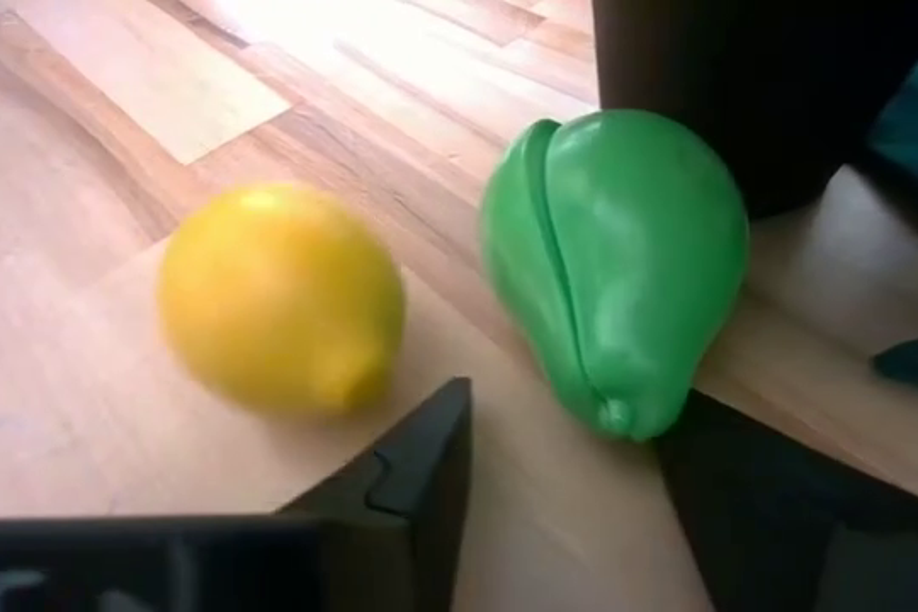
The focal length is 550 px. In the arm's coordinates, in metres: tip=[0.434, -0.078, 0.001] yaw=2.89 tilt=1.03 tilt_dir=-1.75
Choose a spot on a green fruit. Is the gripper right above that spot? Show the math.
Green fruit: at (614, 269)
Spot straight below the gripper: (558, 404)
Error right in the picture ≈ 0.009 m
Error up in the picture ≈ 0.003 m
Picture right, in the arm's axes = (cos(yaw), sin(yaw)) = (cos(2.89), sin(2.89)) = (-0.969, 0.249)
Picture up, in the arm's axes = (-sin(yaw), cos(yaw)) = (-0.249, -0.969)
Move = error right · picture right + error up · picture up = 0.009 · (-0.969, 0.249) + 0.003 · (-0.249, -0.969) = (-0.009, -0.001) m
Target = tip + move = (0.434, -0.078) + (-0.009, -0.001) = (0.425, -0.079) m
Length of the move = √((-0.009)² + (-0.001)²) = 0.009 m
Lined up (within 0.02 m)? 0.009 < 0.02, so yes
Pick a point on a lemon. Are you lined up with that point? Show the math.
Lemon: at (281, 301)
Spot straight below the gripper: (558, 404)
Error right in the picture ≈ -0.045 m
Error up in the picture ≈ 0.005 m
Picture right, in the arm's axes = (cos(yaw), sin(yaw)) = (cos(2.89), sin(2.89)) = (-0.969, 0.249)
Picture up, in the arm's axes = (-sin(yaw), cos(yaw)) = (-0.249, -0.969)
Move = error right · picture right + error up · picture up = -0.045 · (-0.969, 0.249) + 0.005 · (-0.249, -0.969) = (0.042, -0.016) m
Target = tip + move = (0.434, -0.078) + (0.042, -0.016) = (0.476, -0.094) m
Length of the move = √(0.042² + (-0.016)²) = 0.045 m
Lined up (within 0.02 m)? 0.045 ≥ 0.02, so no
